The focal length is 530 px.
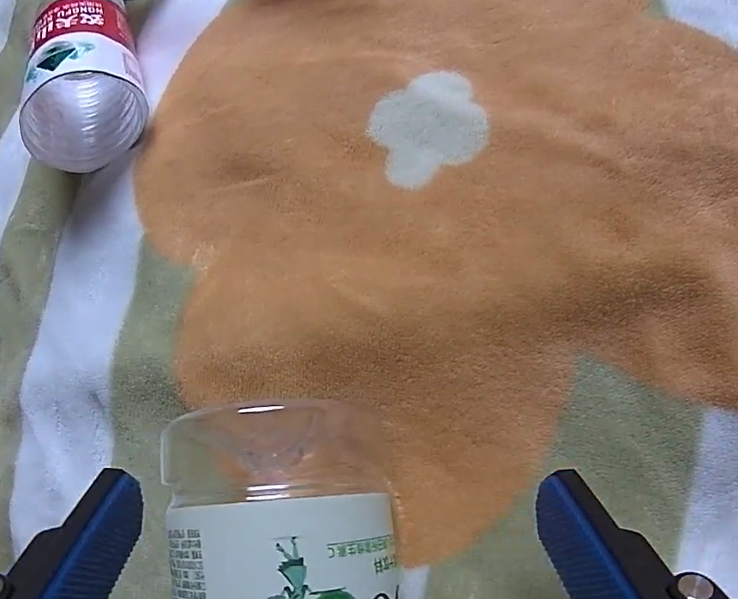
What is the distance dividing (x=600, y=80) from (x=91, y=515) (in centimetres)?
18.8

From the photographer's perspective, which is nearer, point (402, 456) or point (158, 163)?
point (402, 456)

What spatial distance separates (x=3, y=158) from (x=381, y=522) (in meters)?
0.357

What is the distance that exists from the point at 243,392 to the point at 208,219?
0.072 meters

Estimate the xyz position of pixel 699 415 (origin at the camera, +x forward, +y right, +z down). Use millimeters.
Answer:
(123, 93, 30)

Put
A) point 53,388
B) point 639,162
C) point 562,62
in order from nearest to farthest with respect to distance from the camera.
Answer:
1. point 639,162
2. point 562,62
3. point 53,388

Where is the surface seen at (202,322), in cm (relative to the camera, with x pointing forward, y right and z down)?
(19.0, -6.2, 0.8)

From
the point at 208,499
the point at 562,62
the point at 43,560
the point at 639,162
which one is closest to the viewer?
the point at 43,560

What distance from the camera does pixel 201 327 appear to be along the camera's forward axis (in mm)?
190

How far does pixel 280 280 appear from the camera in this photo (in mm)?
184

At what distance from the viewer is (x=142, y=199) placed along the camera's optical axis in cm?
22.1

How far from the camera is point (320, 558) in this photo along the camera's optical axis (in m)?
0.107

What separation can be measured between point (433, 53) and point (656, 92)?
0.279ft

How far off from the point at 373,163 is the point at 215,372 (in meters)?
0.094

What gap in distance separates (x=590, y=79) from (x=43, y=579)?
198mm

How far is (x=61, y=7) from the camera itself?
21.9cm

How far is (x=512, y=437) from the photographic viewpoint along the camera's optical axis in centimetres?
14.4

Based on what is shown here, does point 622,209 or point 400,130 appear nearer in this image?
point 622,209

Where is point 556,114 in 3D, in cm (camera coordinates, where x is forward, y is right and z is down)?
(15.7, 6.2, -6.1)

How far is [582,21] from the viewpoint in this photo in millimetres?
163

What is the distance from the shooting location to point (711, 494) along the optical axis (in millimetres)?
117

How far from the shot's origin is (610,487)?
0.130 meters
